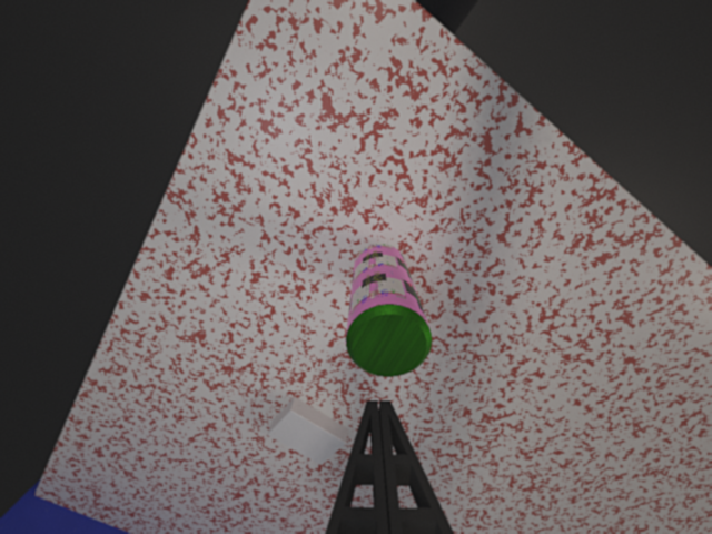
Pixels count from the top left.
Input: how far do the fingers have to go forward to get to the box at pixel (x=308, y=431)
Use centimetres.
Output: 16 centimetres.
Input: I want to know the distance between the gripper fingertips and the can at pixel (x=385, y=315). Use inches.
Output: 2 inches.
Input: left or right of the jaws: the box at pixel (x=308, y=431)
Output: Left.
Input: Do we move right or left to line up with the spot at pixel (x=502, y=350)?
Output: Right.
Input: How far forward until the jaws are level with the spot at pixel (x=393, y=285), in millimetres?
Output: 77 millimetres.
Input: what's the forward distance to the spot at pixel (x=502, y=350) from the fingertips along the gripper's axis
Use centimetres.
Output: 18 centimetres.
